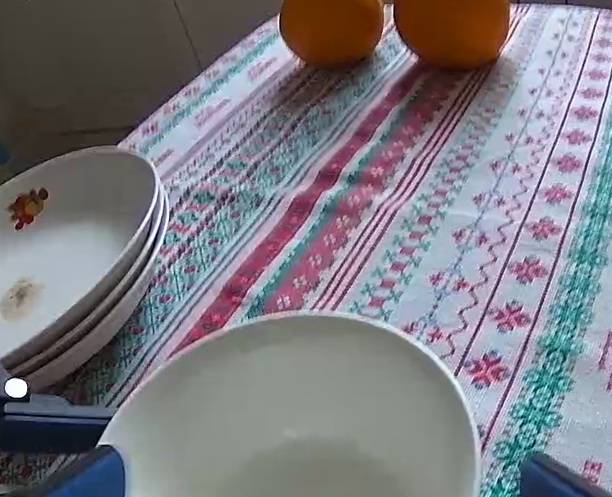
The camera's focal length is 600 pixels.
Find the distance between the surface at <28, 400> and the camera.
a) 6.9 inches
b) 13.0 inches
a
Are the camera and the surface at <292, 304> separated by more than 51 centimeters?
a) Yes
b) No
b
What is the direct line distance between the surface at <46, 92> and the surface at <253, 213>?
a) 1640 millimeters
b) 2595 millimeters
a
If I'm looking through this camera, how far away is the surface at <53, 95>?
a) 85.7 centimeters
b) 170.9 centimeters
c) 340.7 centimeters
b
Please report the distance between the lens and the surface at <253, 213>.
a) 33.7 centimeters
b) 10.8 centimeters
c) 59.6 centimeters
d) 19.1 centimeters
a
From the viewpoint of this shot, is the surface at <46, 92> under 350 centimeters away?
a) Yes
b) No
a
